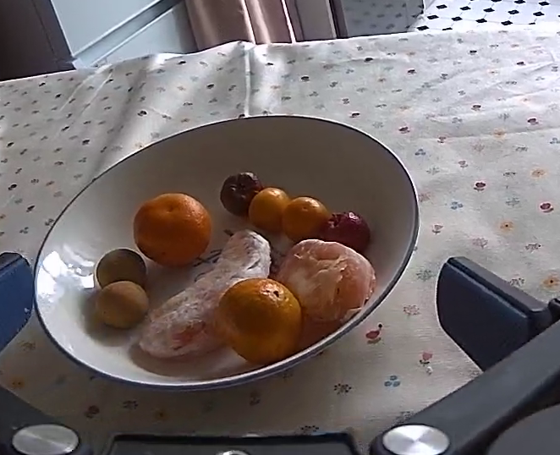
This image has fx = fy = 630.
Input: What distance is the surface at <513, 199> from the camera at? Answer in centimeters.
Output: 35.4 cm
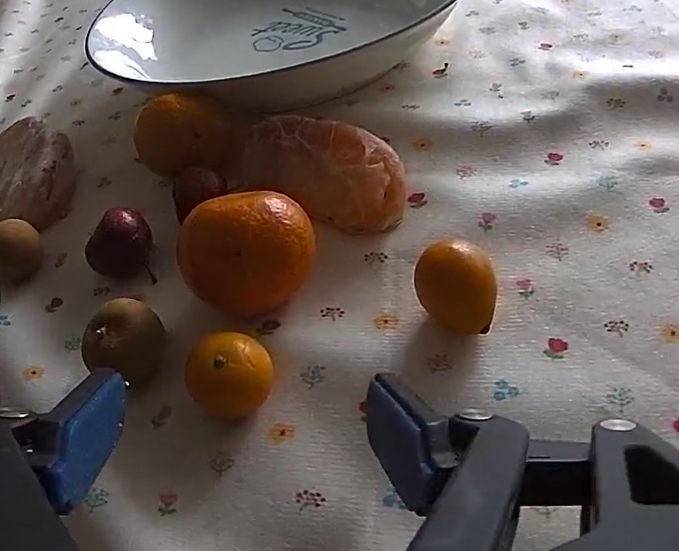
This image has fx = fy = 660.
Input: What distance is the surface at <531, 523> from the camera at? Answer in centimeters.
Output: 15.2 cm
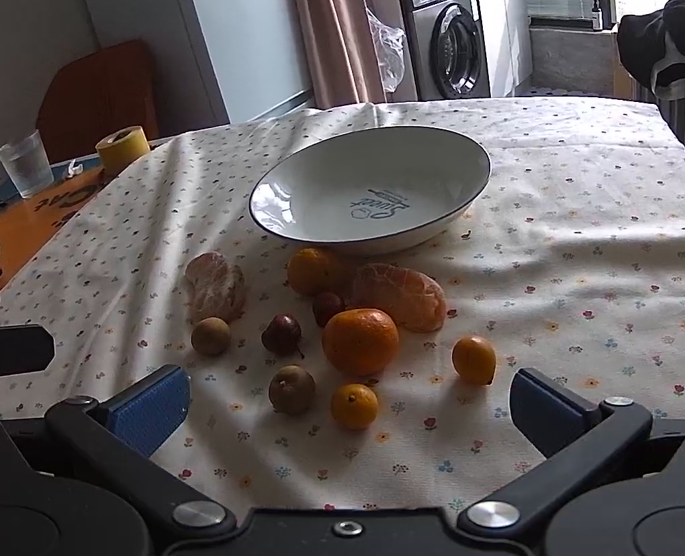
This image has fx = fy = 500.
Input: What distance is the surface at <415, 383> from the camera at? Answer in centimeters.
Output: 28.5 cm
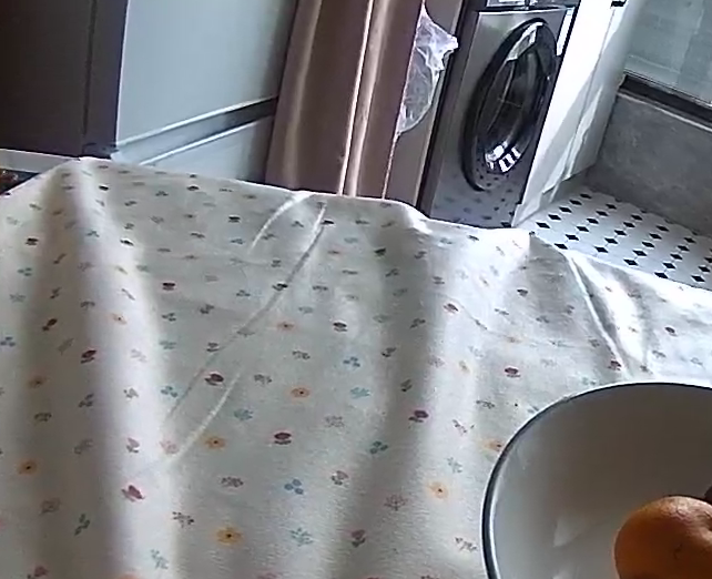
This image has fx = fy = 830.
Input: What distance is the surface at <207, 359> from the camera at? Answer in centimeters.
Output: 35.7 cm
